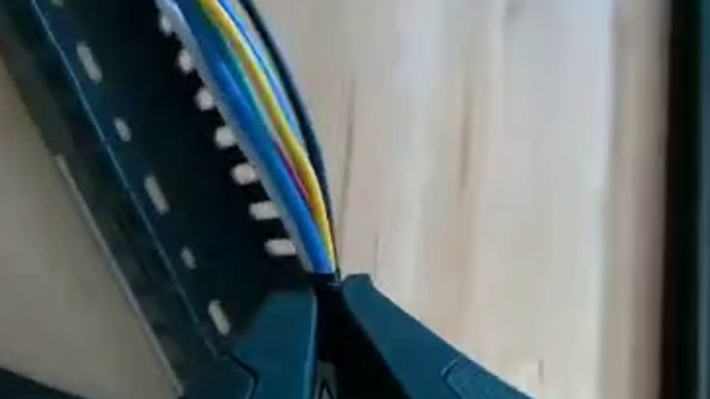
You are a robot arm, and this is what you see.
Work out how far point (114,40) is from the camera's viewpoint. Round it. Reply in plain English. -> Along the camera's viewing axis, point (114,40) is 18cm out.
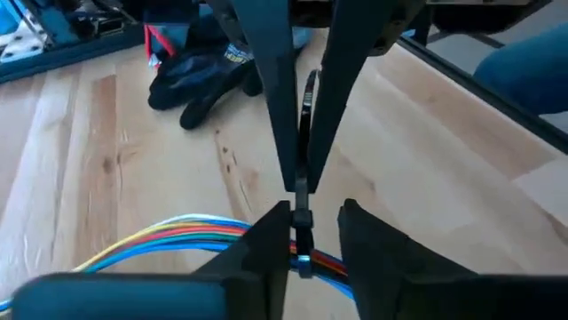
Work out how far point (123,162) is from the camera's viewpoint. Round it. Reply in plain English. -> Along the camera's viewing axis, point (123,162) is 25cm out.
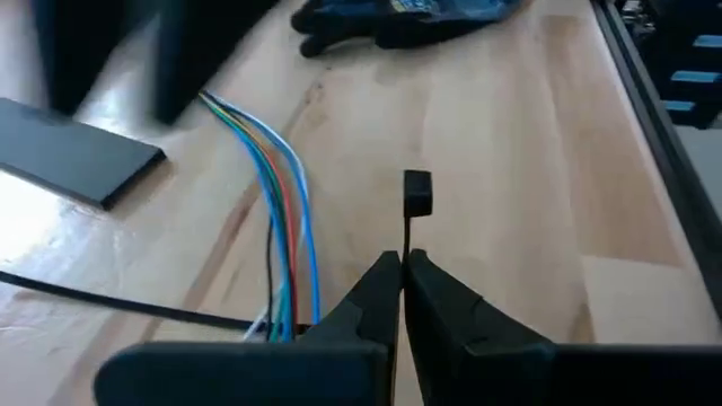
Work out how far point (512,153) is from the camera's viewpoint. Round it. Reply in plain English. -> Along the camera's viewing axis, point (512,153) is 23cm out.
